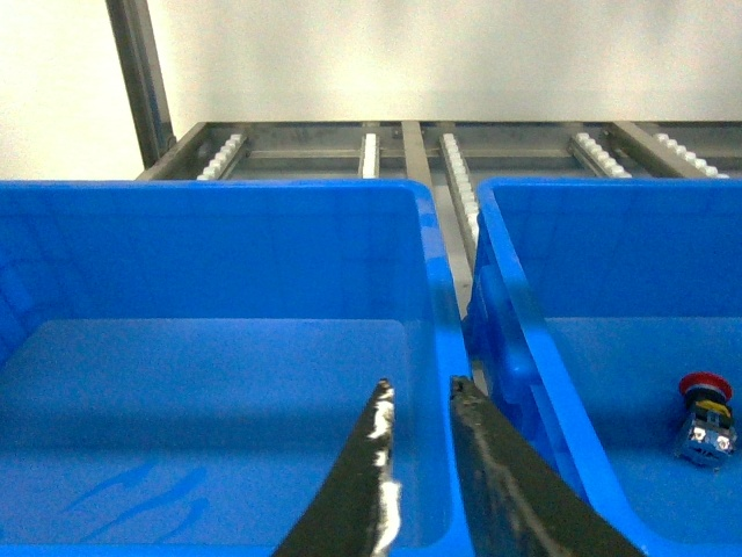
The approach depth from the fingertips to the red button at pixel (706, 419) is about 18.9 cm.
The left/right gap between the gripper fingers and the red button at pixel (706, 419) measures 24.8 cm right.
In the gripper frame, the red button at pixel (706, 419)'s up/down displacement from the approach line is 20.2 cm down.
